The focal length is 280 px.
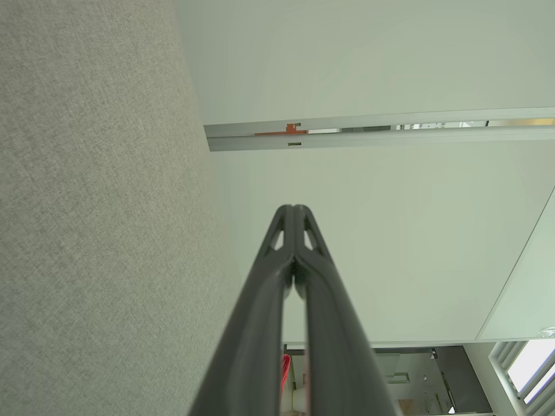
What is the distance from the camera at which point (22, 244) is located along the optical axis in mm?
148

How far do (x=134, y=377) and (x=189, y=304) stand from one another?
0.338 feet

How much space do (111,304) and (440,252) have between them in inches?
37.13

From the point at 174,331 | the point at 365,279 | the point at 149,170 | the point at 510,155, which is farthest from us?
the point at 365,279

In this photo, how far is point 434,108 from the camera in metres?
0.650

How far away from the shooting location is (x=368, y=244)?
909 millimetres

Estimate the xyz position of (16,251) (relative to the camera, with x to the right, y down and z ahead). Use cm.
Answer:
(-13.5, 2.3, 14.5)

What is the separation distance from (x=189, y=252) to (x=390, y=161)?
0.600 metres

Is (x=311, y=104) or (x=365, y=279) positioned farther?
(x=365, y=279)

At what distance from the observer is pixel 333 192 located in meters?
0.815

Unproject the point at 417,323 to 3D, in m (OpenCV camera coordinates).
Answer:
(0.550, 0.452, 1.088)

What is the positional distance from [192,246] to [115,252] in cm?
13.5

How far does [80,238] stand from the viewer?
0.184 metres

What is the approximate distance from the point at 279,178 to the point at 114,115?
2.004ft

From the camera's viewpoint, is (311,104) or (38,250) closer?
(38,250)

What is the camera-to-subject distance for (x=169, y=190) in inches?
11.67

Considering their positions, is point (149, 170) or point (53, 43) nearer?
point (53, 43)

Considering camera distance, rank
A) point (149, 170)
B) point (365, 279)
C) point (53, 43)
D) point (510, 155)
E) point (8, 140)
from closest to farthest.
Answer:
1. point (8, 140)
2. point (53, 43)
3. point (149, 170)
4. point (510, 155)
5. point (365, 279)

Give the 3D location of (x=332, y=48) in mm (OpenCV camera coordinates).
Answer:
(123, -356, 604)

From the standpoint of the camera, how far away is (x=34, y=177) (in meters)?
0.154

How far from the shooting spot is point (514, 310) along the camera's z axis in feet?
3.295

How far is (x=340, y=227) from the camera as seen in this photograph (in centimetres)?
88.4

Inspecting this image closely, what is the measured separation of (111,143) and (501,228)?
101.2cm
